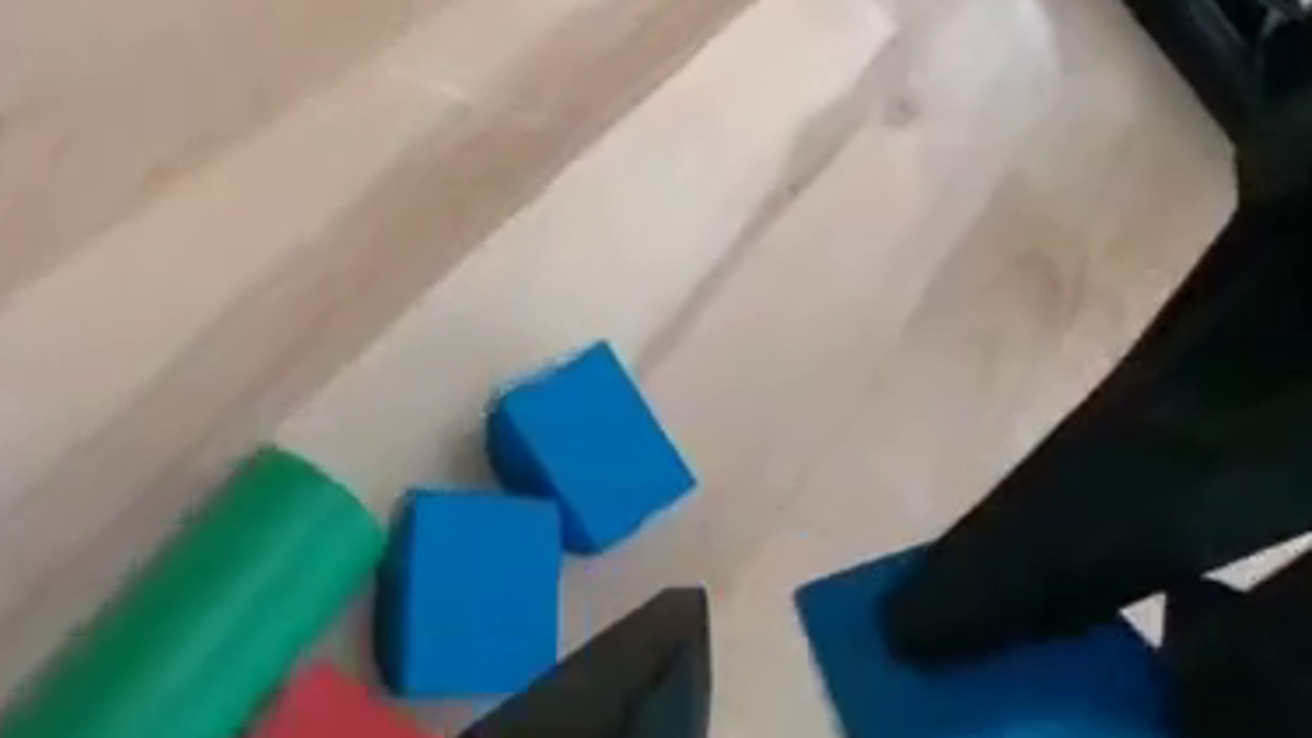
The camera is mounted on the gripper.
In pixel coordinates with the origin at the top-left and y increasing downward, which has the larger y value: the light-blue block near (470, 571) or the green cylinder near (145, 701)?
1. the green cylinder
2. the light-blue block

1

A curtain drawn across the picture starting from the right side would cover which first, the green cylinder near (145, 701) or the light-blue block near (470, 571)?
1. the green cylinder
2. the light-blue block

2

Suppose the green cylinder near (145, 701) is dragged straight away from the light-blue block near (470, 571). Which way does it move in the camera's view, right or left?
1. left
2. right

1

